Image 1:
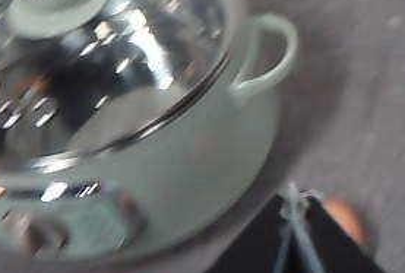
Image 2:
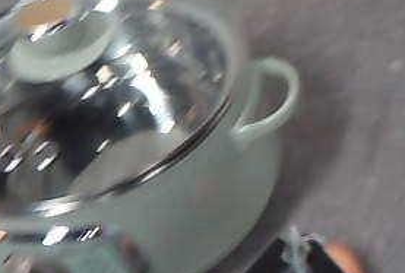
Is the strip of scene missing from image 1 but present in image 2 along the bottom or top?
top
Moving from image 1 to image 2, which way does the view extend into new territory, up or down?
up
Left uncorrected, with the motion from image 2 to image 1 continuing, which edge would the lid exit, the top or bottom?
top
